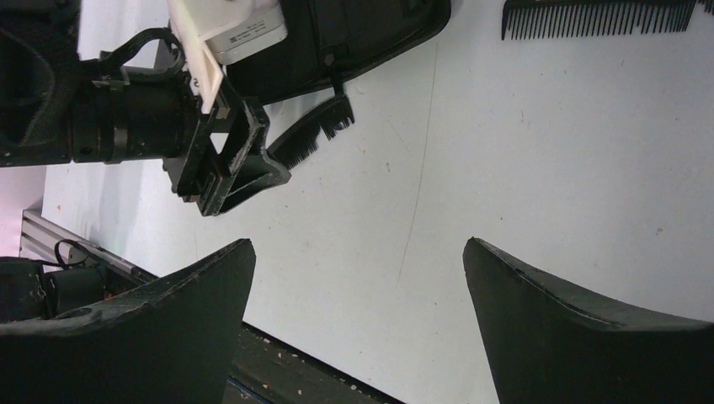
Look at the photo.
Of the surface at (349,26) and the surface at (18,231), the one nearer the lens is the surface at (349,26).
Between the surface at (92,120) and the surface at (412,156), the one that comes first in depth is the surface at (92,120).
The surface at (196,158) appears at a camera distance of 231mm.
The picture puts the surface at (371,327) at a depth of 305mm.
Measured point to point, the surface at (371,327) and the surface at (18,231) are 737mm apart.
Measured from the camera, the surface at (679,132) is 206mm away.
